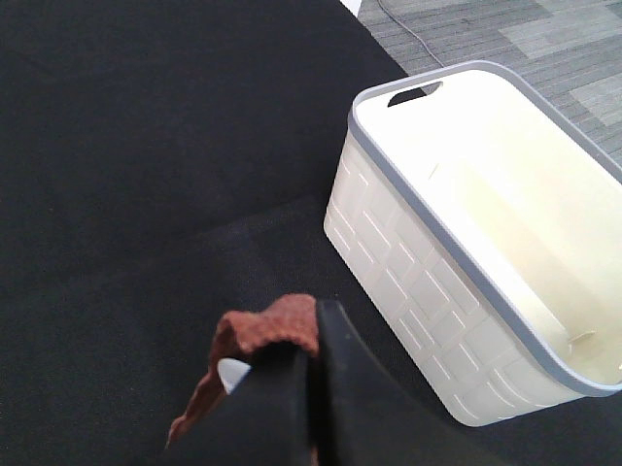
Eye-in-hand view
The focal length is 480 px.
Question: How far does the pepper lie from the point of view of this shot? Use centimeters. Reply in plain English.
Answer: I can't spot any pepper.

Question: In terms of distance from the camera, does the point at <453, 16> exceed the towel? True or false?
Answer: true

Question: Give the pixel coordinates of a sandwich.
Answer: There isn't a sandwich in this view.

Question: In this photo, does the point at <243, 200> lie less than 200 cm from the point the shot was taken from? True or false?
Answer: true

